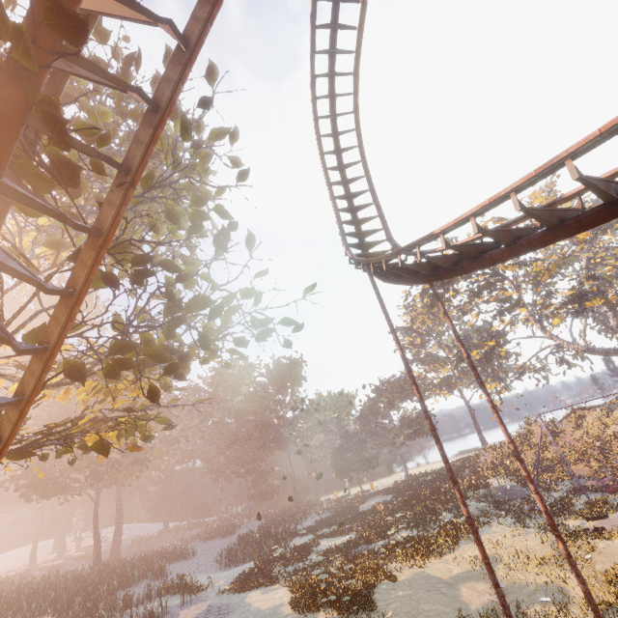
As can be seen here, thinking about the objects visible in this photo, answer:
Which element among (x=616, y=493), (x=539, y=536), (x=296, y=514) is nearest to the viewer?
(x=539, y=536)

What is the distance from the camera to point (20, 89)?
11.8 feet

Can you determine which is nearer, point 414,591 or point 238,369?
point 414,591

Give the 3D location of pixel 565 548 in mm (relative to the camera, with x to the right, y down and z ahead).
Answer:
(6343, 5936, 7645)

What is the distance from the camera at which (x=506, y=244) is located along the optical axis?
6895mm

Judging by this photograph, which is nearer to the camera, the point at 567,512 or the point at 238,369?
the point at 567,512

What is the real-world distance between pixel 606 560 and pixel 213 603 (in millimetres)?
20972

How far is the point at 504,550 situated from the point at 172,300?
783 inches

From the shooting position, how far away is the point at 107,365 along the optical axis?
634 cm

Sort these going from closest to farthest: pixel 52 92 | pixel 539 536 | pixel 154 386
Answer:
1. pixel 52 92
2. pixel 154 386
3. pixel 539 536

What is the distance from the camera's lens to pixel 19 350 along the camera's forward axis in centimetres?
411

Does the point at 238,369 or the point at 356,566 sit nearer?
the point at 356,566

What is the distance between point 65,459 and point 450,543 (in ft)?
178

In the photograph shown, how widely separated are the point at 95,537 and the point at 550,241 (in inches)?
2124

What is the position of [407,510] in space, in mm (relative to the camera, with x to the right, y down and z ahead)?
(9564, 19455, 29859)

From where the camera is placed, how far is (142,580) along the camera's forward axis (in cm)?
3028

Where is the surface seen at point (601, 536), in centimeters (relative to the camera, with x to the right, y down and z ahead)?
(1418, 1104, 1500)

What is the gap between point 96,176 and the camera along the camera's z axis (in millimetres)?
7098

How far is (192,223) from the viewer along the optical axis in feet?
18.5

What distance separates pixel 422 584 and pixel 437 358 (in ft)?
147

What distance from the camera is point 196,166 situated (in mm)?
10055

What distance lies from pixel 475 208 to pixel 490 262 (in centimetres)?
162

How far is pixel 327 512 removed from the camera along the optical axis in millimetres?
42438
